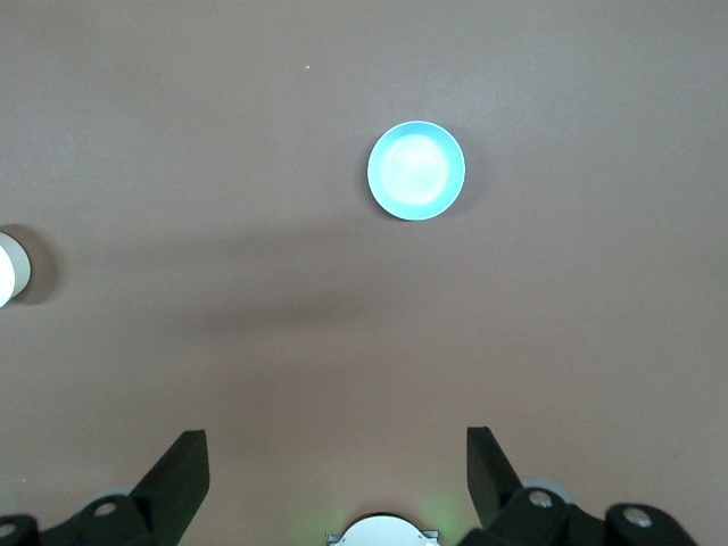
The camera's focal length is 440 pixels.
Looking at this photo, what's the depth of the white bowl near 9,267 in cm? 58 cm
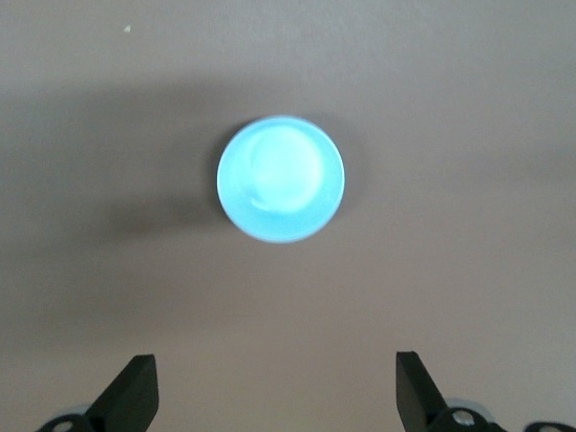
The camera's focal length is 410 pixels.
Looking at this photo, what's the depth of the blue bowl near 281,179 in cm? 41 cm
